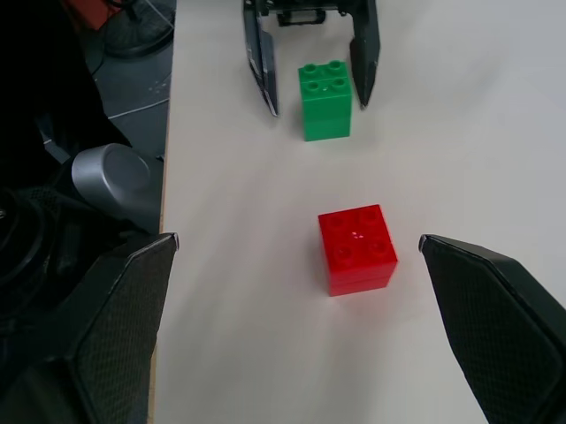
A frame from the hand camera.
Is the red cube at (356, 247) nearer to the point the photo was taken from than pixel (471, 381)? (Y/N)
N

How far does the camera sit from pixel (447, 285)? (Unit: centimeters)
8.9 centimeters

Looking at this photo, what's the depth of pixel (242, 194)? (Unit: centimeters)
23.1 centimeters

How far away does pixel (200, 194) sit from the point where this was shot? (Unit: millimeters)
235 millimeters

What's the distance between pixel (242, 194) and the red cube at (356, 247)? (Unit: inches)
3.8 inches

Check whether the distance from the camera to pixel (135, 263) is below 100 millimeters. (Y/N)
Y

